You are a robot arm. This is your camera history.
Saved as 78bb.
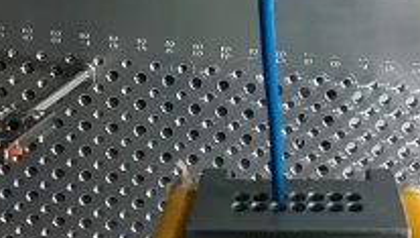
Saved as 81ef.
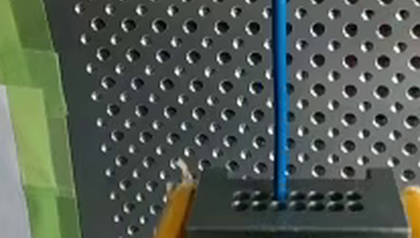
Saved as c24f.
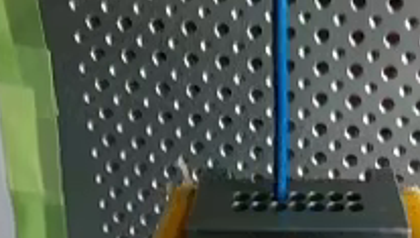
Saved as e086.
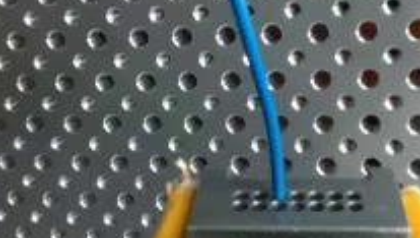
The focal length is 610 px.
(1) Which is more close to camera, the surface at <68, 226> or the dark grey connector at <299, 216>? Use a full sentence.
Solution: Between the surface at <68, 226> and the dark grey connector at <299, 216>, the one closer to the camera is the dark grey connector at <299, 216>.
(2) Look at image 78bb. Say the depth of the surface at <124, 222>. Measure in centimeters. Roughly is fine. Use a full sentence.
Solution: The range from the camera to the surface at <124, 222> is 49 cm.
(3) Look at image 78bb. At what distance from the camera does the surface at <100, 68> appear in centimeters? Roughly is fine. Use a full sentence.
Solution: The distance between the lens and the surface at <100, 68> is 46 cm.
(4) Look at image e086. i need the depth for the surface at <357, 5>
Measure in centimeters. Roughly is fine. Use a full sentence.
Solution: By my estimate, the surface at <357, 5> is 24 cm from the camera.
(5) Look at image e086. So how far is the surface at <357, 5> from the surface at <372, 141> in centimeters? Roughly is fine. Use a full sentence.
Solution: distance from the surface at <357, 5> to the surface at <372, 141> is roughly 6 cm
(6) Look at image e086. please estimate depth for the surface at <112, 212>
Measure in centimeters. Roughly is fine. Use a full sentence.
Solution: From the lens, the surface at <112, 212> is about 31 cm away.
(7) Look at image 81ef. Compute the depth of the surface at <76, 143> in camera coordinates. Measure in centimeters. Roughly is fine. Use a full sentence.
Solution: From the lens, the surface at <76, 143> is about 45 cm away.
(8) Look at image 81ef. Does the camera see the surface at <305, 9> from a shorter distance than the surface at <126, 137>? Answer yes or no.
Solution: Yes.
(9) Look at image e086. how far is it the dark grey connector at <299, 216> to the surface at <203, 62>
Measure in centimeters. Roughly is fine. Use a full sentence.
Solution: In the real scene, the dark grey connector at <299, 216> and the surface at <203, 62> are separated by 17 cm, point to point.
